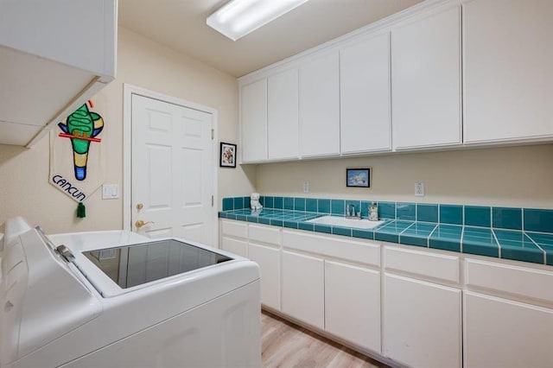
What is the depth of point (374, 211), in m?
2.27
